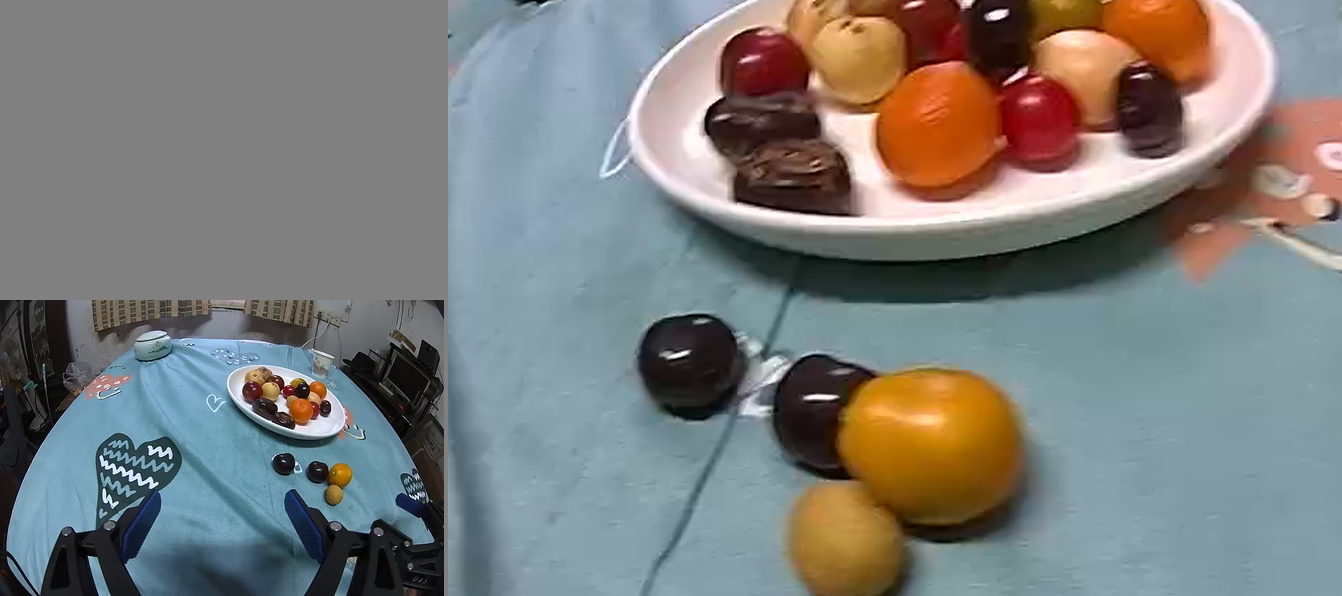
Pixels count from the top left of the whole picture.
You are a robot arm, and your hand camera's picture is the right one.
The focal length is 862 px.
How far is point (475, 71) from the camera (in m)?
0.47
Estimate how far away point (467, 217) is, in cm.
34.6
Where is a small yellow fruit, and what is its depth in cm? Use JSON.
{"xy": [845, 544], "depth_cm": 18.4}
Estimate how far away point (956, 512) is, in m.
0.19
